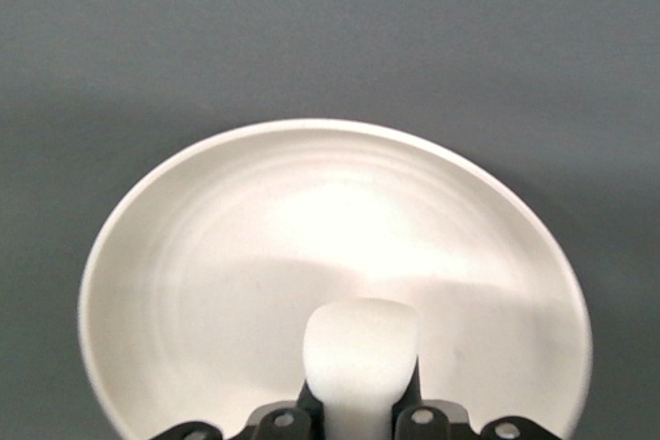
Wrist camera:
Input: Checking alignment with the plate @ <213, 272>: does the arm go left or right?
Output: Left.
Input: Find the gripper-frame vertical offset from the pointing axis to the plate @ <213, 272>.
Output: 3.5 centimeters up.
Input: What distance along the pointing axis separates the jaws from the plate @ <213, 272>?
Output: 4.0 centimeters.
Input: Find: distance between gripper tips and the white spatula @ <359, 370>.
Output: 4.4 centimeters.
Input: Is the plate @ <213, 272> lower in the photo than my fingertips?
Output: No.
